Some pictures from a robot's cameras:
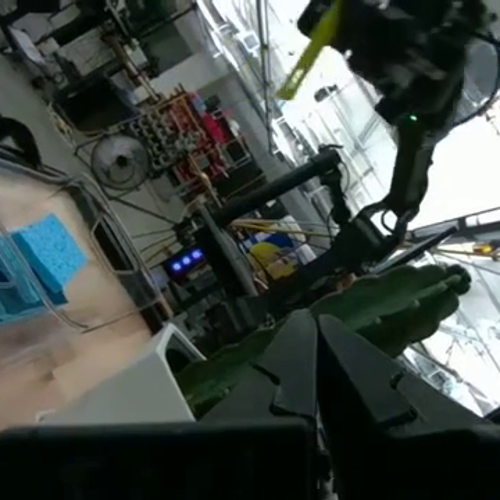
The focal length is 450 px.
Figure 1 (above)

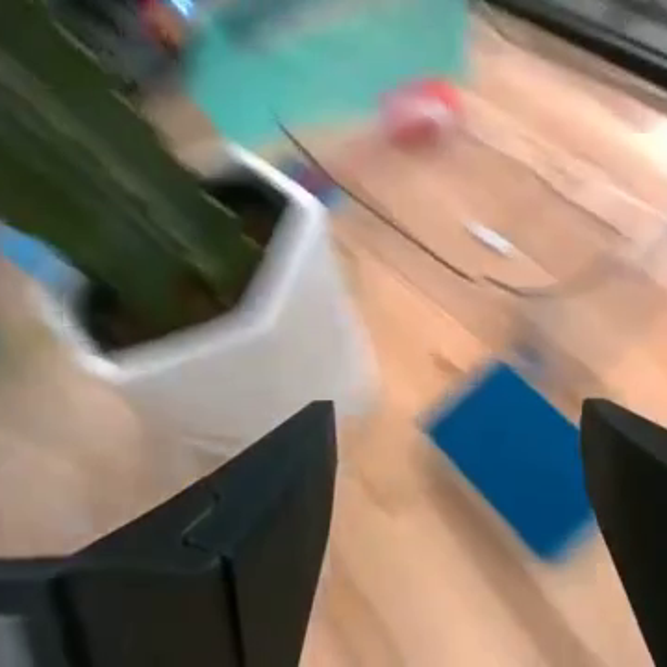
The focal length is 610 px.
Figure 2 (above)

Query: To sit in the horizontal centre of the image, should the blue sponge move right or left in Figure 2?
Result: Left
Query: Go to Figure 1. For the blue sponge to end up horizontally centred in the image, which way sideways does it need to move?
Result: Right
